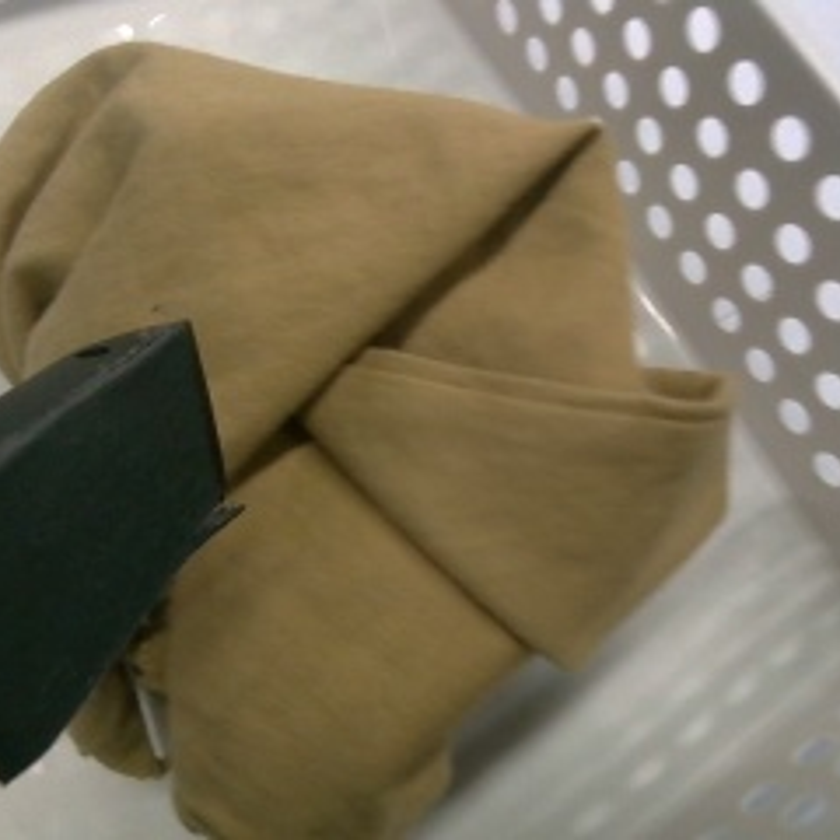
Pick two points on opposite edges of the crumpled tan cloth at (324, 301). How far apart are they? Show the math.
Real size: about 11.1 cm
Opposite edges: (257, 70), (447, 725)
Size in pixels = sqrt((447 - 257)^2 + (725 - 70)^2) = 682 px
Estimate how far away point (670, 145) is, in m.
0.179
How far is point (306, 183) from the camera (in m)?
0.115
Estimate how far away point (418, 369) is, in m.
0.107
